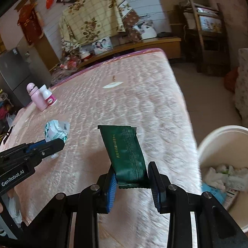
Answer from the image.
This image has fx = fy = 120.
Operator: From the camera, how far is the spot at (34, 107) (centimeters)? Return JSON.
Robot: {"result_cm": 66.1}
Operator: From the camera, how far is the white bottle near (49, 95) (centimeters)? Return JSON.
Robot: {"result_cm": 44.8}
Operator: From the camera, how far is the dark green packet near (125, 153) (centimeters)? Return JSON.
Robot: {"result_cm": 11.3}
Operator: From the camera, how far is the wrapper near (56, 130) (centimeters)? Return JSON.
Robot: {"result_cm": 15.3}
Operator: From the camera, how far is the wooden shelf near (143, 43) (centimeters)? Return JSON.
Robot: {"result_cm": 108.4}
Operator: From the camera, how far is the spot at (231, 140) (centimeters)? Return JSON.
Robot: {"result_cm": 21.8}
